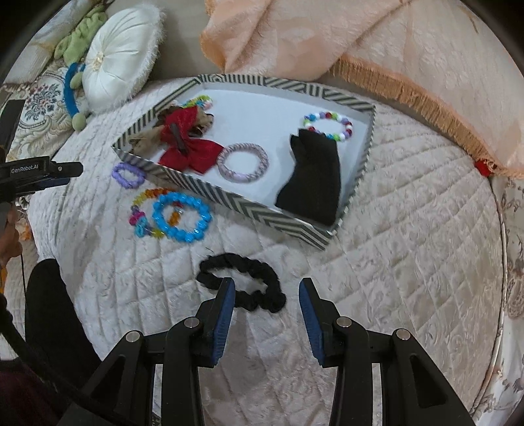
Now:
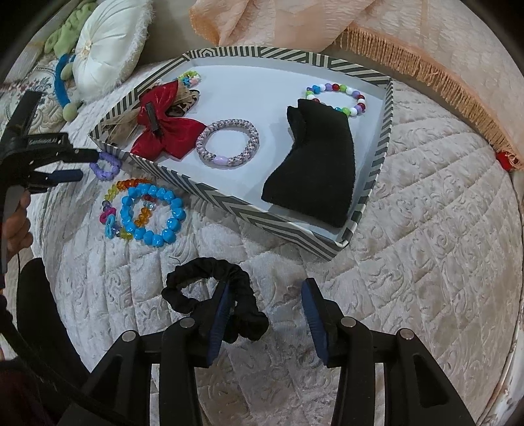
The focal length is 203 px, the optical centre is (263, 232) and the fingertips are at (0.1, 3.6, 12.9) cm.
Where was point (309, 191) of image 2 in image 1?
[308, 199]
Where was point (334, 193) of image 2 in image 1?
[326, 202]
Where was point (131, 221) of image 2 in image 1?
[164, 222]
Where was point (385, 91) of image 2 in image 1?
[369, 117]
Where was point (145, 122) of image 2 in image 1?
[169, 140]
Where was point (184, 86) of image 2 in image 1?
[201, 110]
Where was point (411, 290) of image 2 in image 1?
[389, 272]
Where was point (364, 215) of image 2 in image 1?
[347, 216]
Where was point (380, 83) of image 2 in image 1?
[366, 110]
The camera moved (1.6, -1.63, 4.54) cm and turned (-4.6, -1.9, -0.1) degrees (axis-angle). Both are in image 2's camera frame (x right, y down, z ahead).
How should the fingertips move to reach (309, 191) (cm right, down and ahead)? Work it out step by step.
In image 1: (308, 199)
Lens distortion: small
Corrected for the turn = (308, 199) rotated by (4.6, 1.9, 0.1) degrees = (316, 182)
Parallax in y = 182 - 191 = -9 px, too small to triangulate
Depth ~ 11.3 cm
Right of the camera ~ 2.7 cm
Down from the camera ~ -2.4 cm
Offset = (right, down, depth) - fingertips = (2.7, -2.4, 11.3) - (0.1, 3.6, 12.9) = (2.6, -6.0, -1.6) cm
Between the fingers? no
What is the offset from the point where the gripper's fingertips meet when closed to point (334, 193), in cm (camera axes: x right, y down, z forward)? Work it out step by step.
In image 1: (326, 202)
Lens distortion: small
Corrected for the turn = (326, 202) rotated by (4.6, 1.9, 0.1) degrees = (335, 185)
Parallax in y = 185 - 193 = -8 px, too small to triangulate
Depth ~ 11.1 cm
Right of the camera ~ 4.1 cm
Down from the camera ~ -2.3 cm
Offset = (right, down, depth) - fingertips = (4.1, -2.3, 11.1) - (0.1, 3.6, 12.9) = (4.0, -5.9, -1.8) cm
Between the fingers? no
